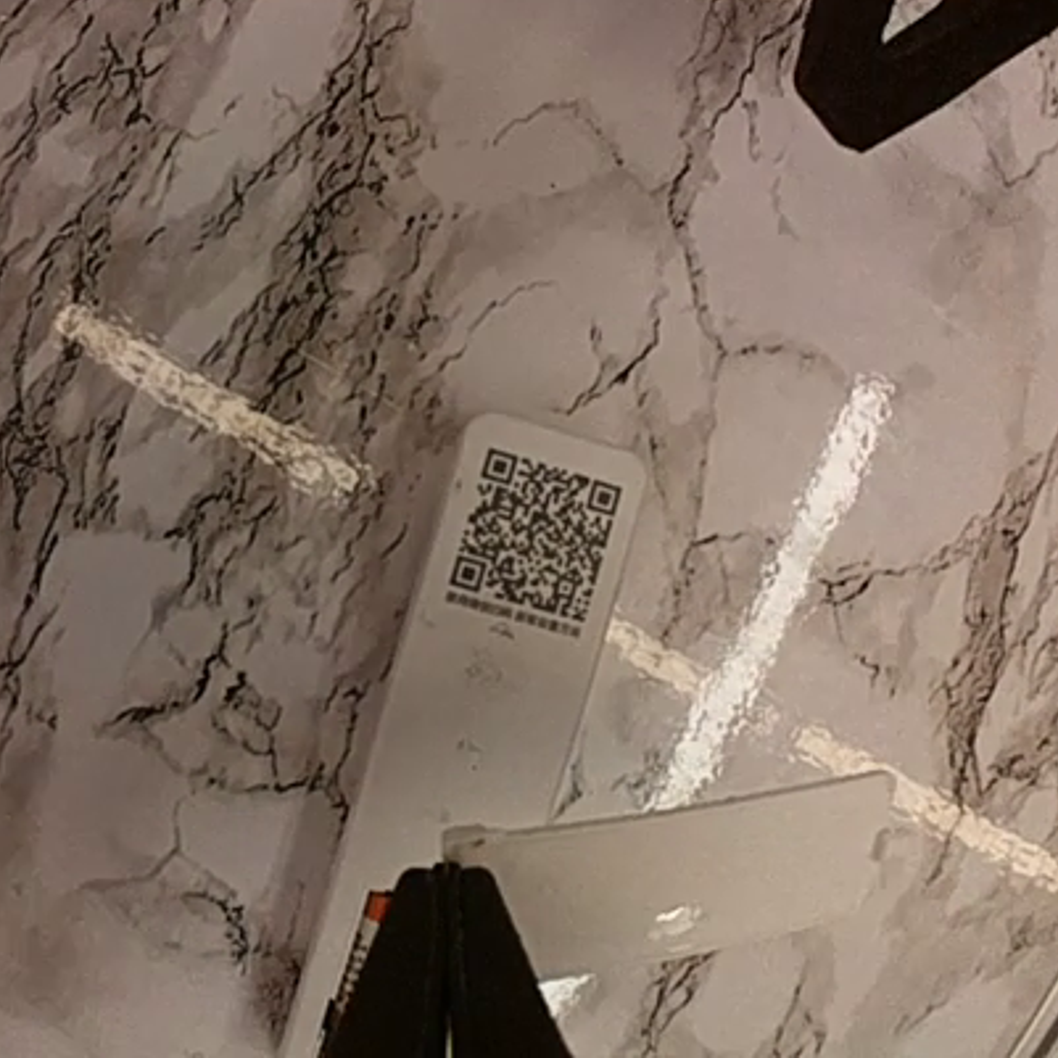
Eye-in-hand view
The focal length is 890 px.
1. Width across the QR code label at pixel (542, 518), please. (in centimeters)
That'd be about 2.6 centimeters.
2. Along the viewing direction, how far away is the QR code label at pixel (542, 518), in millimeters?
157 millimeters or so.
